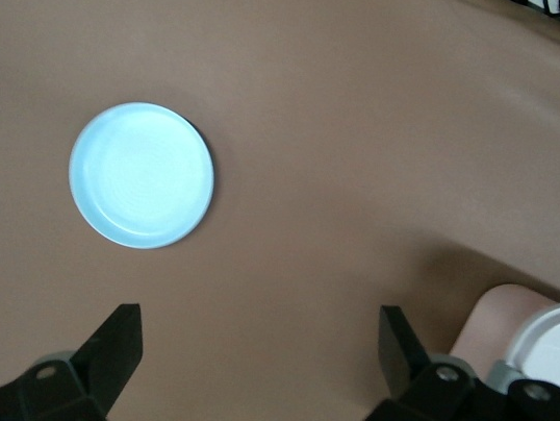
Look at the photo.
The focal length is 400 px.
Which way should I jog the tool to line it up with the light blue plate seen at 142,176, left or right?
left
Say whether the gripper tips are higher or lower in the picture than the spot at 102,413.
higher
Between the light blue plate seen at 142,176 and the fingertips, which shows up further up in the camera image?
the light blue plate seen at 142,176
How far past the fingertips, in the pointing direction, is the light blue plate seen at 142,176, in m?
0.364
